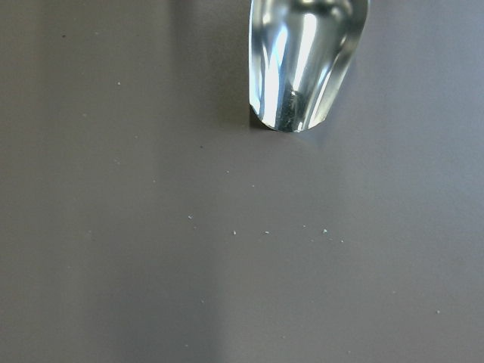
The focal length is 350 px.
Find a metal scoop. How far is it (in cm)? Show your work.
Position in the image: (303, 41)
Edges: (249, 66), (348, 66)
Apparent span = 348 - 249 = 99 px
Physical span: about 8.3 cm
Depth = focal length * physical span / apparent span = 350 * 8.3 / 99 = 29.3 cm
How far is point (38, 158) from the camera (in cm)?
31.7
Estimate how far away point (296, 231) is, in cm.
31.1
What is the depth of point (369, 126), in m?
0.32
